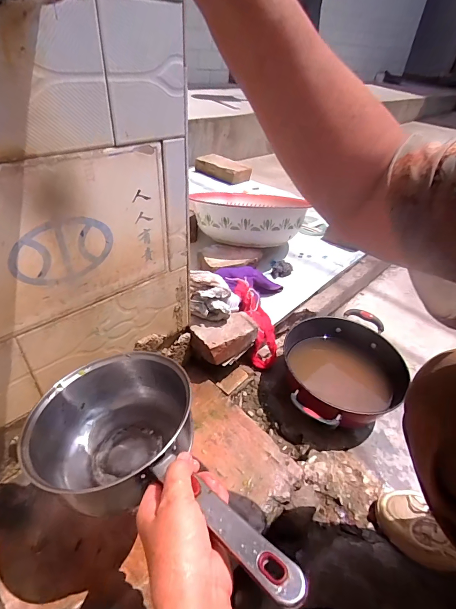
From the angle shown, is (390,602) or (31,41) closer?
(31,41)

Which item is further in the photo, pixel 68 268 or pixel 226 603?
pixel 68 268

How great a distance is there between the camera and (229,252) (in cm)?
89.4

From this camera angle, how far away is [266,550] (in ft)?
0.786

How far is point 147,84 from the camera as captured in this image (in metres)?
0.389

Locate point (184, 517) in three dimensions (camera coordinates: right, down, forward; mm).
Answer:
(-32, 160, 255)

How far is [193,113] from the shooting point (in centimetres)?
152.5

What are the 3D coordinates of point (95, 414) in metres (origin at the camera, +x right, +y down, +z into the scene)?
(-0.182, 0.151, 0.466)

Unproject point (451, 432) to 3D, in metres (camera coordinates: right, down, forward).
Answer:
(0.209, 0.119, 0.318)

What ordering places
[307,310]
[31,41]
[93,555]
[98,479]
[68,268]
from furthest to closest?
[307,310] > [93,555] > [68,268] > [98,479] > [31,41]

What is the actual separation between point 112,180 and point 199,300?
340 mm

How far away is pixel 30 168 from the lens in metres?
0.360

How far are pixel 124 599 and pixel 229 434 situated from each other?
27.4 cm

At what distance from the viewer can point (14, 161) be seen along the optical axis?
13.73 inches

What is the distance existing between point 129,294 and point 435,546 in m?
0.593

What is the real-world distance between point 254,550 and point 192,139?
66.48 inches

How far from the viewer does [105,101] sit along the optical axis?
368 mm

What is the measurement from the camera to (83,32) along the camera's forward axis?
0.324 m

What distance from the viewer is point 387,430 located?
68.9cm

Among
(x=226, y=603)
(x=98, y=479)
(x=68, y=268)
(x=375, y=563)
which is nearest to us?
(x=226, y=603)

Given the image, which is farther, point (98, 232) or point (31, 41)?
point (98, 232)

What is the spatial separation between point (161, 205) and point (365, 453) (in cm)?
57.2

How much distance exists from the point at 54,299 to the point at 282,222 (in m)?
0.583
